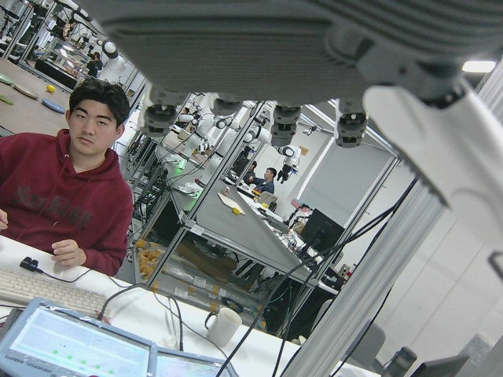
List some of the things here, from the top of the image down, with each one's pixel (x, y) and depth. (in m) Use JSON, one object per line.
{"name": "black cable connector", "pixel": [29, 264], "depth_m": 1.001}
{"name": "white keyboard", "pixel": [20, 287], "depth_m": 0.900}
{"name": "white mug", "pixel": [227, 322], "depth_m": 1.211}
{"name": "blue tablet device", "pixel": [48, 338], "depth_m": 0.702}

